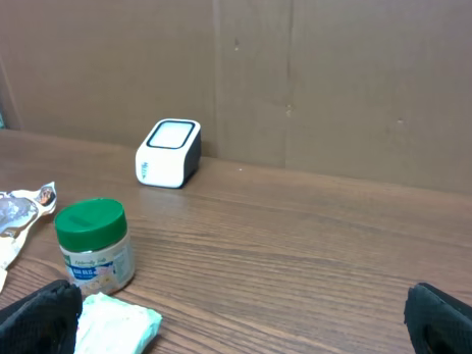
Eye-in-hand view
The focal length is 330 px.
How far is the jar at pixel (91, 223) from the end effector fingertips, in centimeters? I estimate 27.0 centimeters.
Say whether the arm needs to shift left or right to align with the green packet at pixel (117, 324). Left, judging by the image.
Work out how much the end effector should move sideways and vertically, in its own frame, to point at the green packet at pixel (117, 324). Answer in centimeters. It's 11.0 centimeters left and 15.4 centimeters down.
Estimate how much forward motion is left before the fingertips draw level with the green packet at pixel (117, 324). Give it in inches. 4.9 inches ahead.
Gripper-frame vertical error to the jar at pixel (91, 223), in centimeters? Shift 10.2 centimeters down.
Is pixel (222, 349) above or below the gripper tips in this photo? Pixel (222, 349) appears below the gripper tips in the photo.
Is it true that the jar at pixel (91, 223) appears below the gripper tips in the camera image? No.
